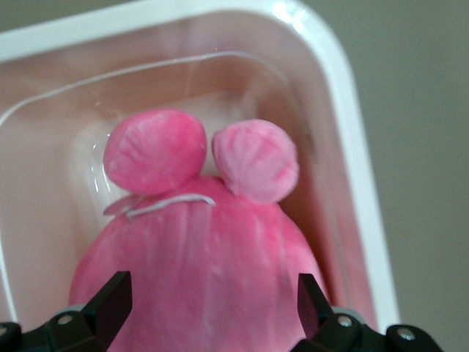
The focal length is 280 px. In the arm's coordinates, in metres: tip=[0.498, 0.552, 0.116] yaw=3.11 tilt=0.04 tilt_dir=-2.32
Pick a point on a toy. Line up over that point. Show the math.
Toy: pixel (210, 249)
Spot straight below the gripper: (217, 280)
Offset right in the picture ≈ -0.005 m
Offset up in the picture ≈ 0.017 m
Picture right, in the arm's axes = (cos(yaw), sin(yaw)) = (cos(3.11), sin(3.11)) = (-1.000, 0.032)
Picture up, in the arm's axes = (-sin(yaw), cos(yaw)) = (-0.032, -1.000)
Move = offset right · picture right + offset up · picture up = -0.005 · (-1.000, 0.032) + 0.017 · (-0.032, -1.000) = (0.004, -0.017) m
Goal = tip + move = (0.498, 0.552) + (0.004, -0.017) = (0.502, 0.535) m
Length of the move = √(0.004² + (-0.017)²) = 0.017 m
Lined up to begin with (within 0.02 m)? 0.017 < 0.02, so yes
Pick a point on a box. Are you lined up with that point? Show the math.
Box: pixel (229, 61)
Spot straight below the gripper: (217, 280)
Offset right in the picture ≈ 0.009 m
Offset up in the picture ≈ 0.142 m
Picture right, in the arm's axes = (cos(yaw), sin(yaw)) = (cos(3.11), sin(3.11)) = (-1.000, 0.032)
Picture up, in the arm's axes = (-sin(yaw), cos(yaw)) = (-0.032, -1.000)
Move = offset right · picture right + offset up · picture up = 0.009 · (-1.000, 0.032) + 0.142 · (-0.032, -1.000) = (-0.014, -0.142) m
Goal = tip + move = (0.498, 0.552) + (-0.014, -0.142) = (0.484, 0.410) m
Length of the move = √((-0.014)² + (-0.142)²) = 0.143 m
Lined up (within 0.02 m)? 0.143 ≥ 0.02, so no
